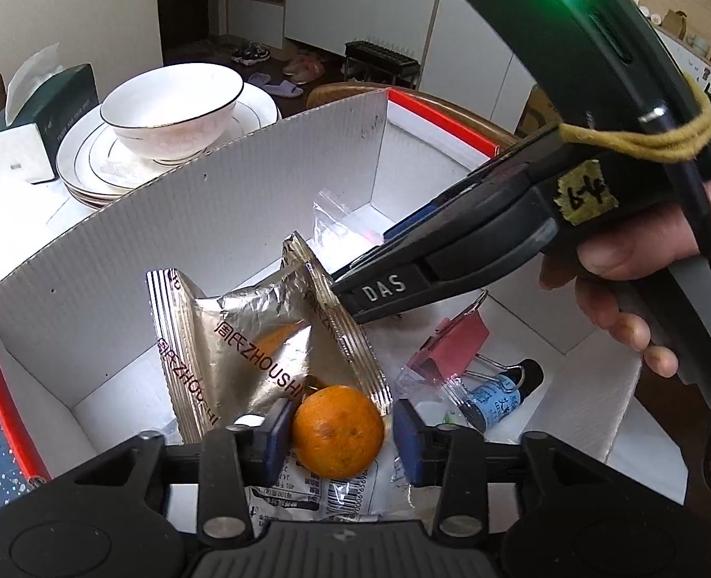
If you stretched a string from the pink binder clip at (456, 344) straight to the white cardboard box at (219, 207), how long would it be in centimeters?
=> 15.4
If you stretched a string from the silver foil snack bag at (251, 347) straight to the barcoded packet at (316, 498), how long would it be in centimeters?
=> 6.7
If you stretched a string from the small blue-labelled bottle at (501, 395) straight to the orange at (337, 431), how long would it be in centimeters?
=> 11.9
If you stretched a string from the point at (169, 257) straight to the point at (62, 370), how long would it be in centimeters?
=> 8.8
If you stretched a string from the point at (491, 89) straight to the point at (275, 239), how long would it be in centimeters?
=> 170.9
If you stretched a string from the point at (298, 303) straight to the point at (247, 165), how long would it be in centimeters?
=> 9.1
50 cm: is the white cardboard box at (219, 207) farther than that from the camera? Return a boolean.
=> false
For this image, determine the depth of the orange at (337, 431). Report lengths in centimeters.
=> 13.7
